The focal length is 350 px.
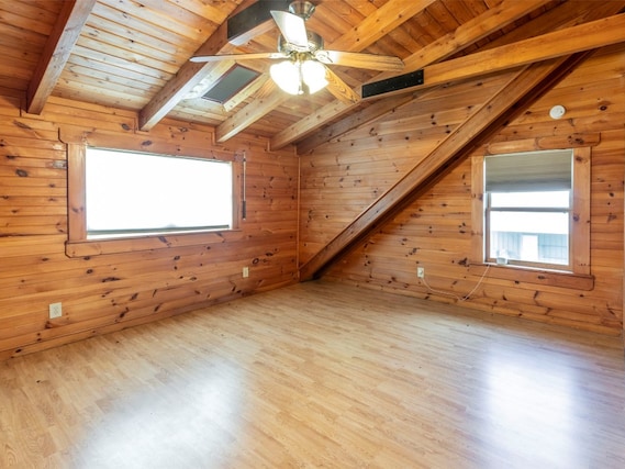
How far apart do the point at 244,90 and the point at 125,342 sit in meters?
2.69

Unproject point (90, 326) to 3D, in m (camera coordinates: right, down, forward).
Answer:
(-2.15, 0.90, 3.49)

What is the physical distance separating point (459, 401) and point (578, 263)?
2208 mm

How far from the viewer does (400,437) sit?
190cm

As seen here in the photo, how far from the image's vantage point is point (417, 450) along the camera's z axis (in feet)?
5.89

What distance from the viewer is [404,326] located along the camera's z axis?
3611 mm

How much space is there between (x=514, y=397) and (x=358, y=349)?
1.23 meters

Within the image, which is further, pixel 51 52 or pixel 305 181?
pixel 305 181

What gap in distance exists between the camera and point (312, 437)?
1.93 m

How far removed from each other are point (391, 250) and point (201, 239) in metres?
2.52

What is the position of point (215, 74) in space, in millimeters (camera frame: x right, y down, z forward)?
(-811, -1352, 2979)

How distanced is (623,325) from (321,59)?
3.58 metres

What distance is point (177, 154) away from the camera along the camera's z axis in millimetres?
4080

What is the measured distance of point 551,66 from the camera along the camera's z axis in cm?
303

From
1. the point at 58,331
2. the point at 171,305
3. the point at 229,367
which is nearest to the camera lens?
the point at 229,367

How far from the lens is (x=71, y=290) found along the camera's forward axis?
337 centimetres

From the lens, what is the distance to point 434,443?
1848mm

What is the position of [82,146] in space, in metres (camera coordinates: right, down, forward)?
(-2.15, -0.83, 3.37)

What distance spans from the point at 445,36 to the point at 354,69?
0.88 meters

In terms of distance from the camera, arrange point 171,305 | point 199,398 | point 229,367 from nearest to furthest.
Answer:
1. point 199,398
2. point 229,367
3. point 171,305

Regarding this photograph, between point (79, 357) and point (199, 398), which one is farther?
point (79, 357)

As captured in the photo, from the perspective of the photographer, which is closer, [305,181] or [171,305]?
[171,305]

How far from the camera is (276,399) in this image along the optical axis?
2.32 meters
